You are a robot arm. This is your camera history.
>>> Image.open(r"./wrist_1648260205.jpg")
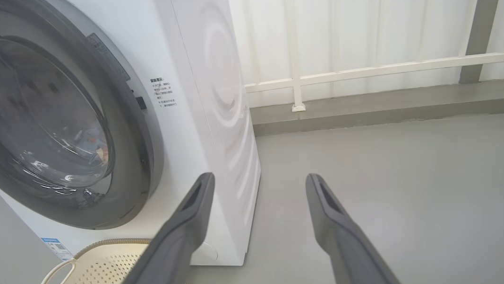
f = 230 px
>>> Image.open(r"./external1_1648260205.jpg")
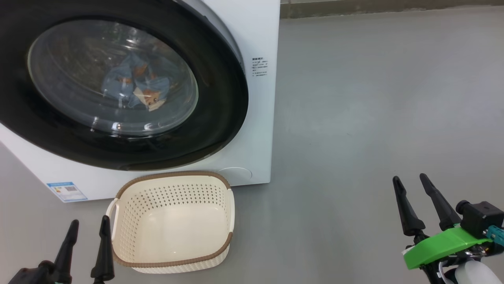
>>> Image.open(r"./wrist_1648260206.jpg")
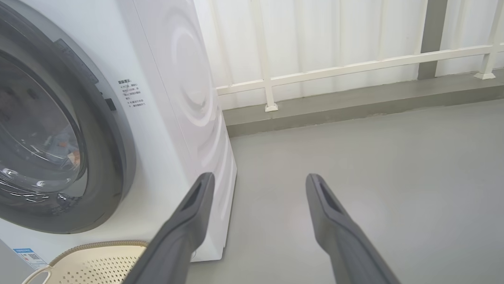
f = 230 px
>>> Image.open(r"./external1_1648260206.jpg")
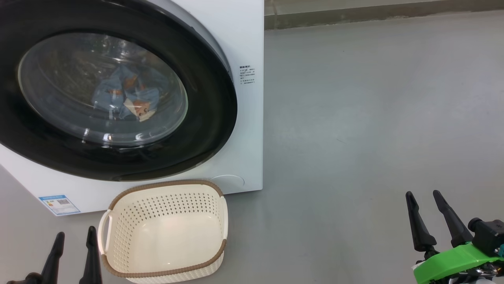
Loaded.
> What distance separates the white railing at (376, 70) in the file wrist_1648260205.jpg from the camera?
The depth is 1.199 m.
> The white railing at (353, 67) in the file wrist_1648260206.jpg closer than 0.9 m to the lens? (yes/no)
no
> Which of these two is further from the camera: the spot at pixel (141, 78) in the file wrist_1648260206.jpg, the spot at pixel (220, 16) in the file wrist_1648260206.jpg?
It's the spot at pixel (220, 16) in the file wrist_1648260206.jpg.
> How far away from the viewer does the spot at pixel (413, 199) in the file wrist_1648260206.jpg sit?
Roughly 0.681 m from the viewpoint.
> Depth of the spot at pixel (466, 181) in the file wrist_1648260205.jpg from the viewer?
That's 0.717 m.
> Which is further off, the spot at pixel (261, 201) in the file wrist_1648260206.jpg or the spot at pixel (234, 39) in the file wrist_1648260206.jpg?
the spot at pixel (234, 39) in the file wrist_1648260206.jpg
